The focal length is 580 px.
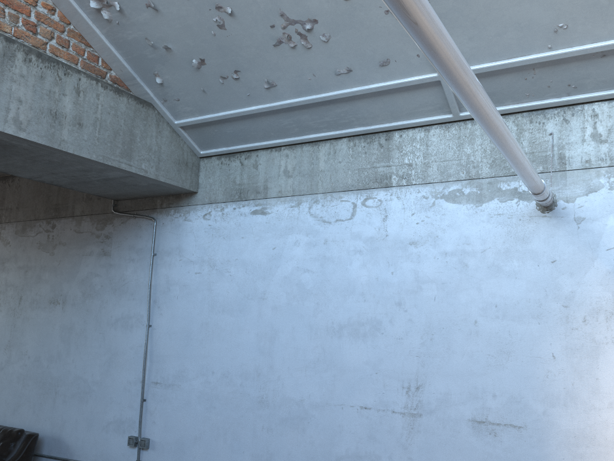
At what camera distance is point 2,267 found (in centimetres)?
696

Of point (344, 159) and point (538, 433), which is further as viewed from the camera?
point (344, 159)

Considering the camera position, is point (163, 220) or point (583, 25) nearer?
point (583, 25)

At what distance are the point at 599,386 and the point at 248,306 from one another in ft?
9.24

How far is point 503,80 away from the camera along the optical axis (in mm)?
4034

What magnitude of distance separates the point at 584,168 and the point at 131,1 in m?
3.44

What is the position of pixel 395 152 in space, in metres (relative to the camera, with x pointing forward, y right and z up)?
(4.66, 0.72, 0.63)

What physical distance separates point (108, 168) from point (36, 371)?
9.57ft

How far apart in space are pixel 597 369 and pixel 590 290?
51cm

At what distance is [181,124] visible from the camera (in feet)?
17.4

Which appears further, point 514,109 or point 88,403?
point 88,403

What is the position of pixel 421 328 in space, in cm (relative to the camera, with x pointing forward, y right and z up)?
(435, 86, -74)

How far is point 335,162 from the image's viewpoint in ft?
16.2

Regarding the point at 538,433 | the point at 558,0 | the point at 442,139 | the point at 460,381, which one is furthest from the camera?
the point at 442,139

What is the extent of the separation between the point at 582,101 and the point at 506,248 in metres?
1.14

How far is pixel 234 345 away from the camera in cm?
516

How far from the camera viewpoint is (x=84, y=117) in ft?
14.8

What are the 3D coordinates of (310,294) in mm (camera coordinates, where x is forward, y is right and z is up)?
(4857, 33, -536)

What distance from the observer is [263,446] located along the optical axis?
487 cm

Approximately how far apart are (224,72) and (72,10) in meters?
1.22

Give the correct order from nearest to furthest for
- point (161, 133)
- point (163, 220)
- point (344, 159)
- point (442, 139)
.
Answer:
point (442, 139)
point (344, 159)
point (161, 133)
point (163, 220)

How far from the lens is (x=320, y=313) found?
188 inches

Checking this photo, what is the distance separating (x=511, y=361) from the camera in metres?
4.00
